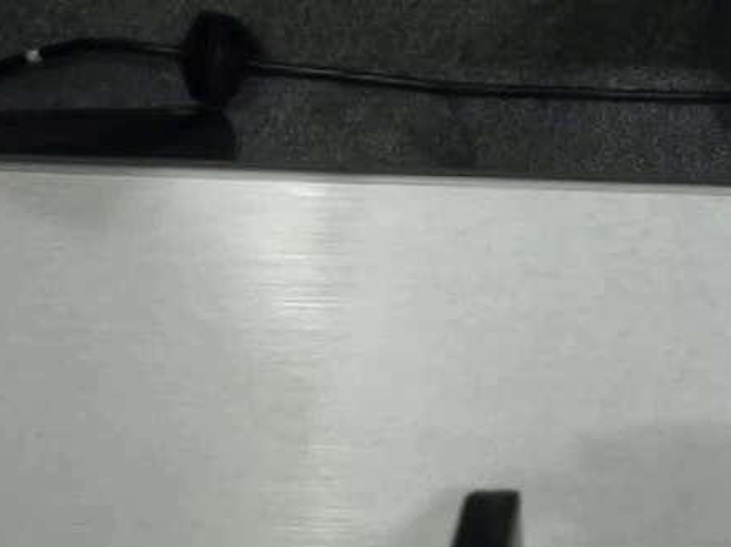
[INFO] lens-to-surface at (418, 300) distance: 43.7cm
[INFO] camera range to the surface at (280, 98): 121.8cm
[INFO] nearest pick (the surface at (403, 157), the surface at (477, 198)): the surface at (477, 198)
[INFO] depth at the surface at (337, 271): 44.2cm
